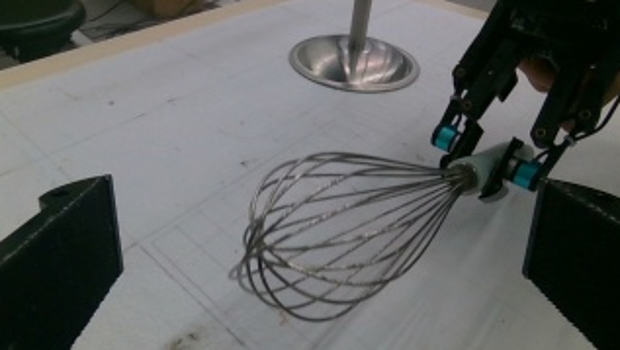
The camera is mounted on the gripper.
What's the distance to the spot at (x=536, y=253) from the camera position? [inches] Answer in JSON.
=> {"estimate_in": 3.5}
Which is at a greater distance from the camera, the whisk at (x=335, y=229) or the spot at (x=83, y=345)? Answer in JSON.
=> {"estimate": "whisk at (x=335, y=229)"}
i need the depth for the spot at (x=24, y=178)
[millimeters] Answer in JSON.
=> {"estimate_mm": 298}
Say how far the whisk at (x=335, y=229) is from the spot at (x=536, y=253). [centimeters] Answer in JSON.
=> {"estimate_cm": 20.3}
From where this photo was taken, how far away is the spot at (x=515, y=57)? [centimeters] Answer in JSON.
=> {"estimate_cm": 26.1}
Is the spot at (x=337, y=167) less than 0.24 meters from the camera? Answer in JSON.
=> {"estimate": false}
